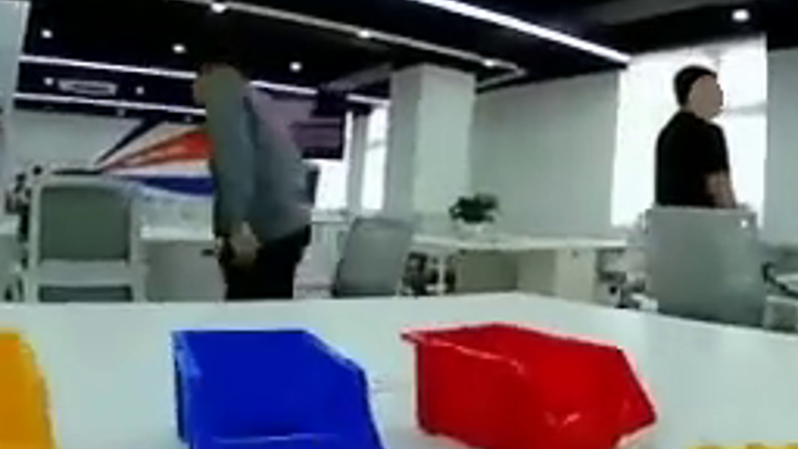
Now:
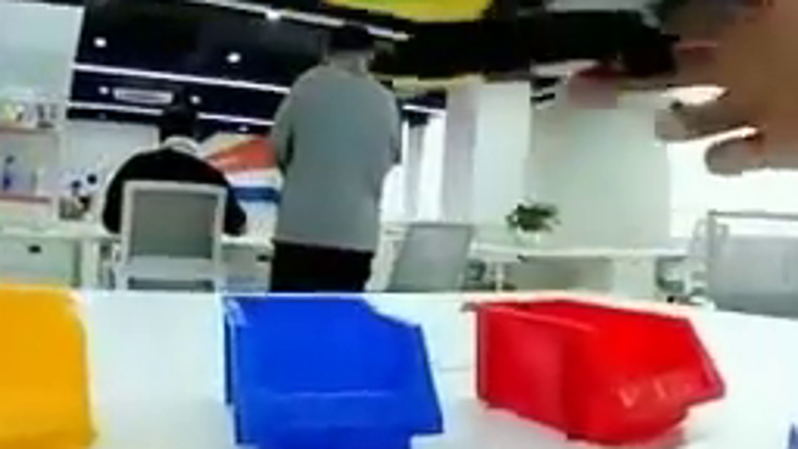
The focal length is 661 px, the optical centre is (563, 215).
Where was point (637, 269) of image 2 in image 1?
[578, 261]
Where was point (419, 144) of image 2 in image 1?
[361, 136]
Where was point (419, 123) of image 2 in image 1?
[362, 113]
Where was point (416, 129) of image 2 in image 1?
[359, 120]
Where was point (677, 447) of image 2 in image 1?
out of view
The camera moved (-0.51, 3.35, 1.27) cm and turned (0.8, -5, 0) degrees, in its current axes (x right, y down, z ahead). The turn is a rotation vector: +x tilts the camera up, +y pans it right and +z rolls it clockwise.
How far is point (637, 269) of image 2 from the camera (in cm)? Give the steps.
In image 1: (578, 261)
Lens distortion: small
With the camera's turn undone = (578, 261) rotated by (-0.8, 5, 0) degrees = (636, 271)
Shift in y = 271 - 269 = 2 px, too small to triangulate
Estimated depth ≈ 460.0 cm
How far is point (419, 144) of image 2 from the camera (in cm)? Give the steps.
In image 1: (361, 136)
Lens distortion: too large to triangulate
Estimated depth ≈ 560.3 cm
